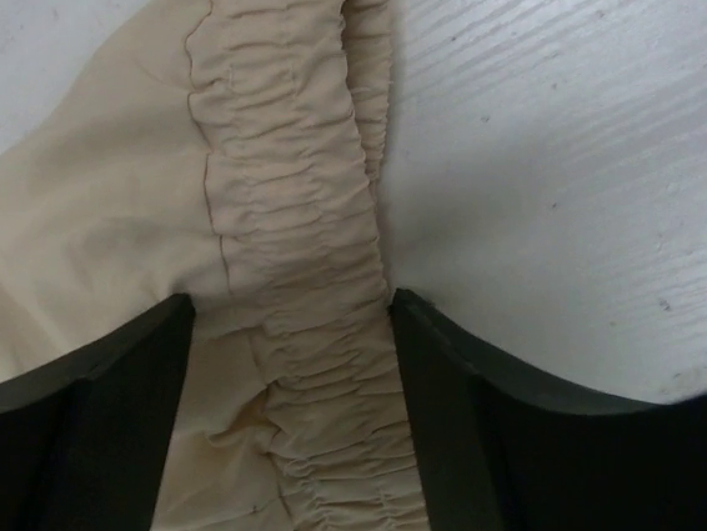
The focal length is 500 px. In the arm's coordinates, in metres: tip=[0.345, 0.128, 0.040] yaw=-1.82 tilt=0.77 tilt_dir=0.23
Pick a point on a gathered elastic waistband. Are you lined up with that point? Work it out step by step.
Gathered elastic waistband: pixel (295, 173)
Where the gripper would land, going straight down: (292, 302)
Offset right in the picture ≈ 0.004 m
Offset up in the picture ≈ 0.039 m
Picture right, in the arm's axes = (cos(yaw), sin(yaw)) = (cos(-1.82), sin(-1.82)) = (-0.247, -0.969)
Picture up, in the arm's axes = (-sin(yaw), cos(yaw)) = (0.969, -0.247)
Move = offset right × picture right + offset up × picture up = 0.004 × (-0.247, -0.969) + 0.039 × (0.969, -0.247) = (0.037, -0.014) m
Target = tip + move = (0.345, 0.128) + (0.037, -0.014) = (0.382, 0.114) m
Distance to move = √(0.037² + (-0.014)²) = 0.040 m
Lined up (within 0.02 m)? 0.040 ≥ 0.02, so no
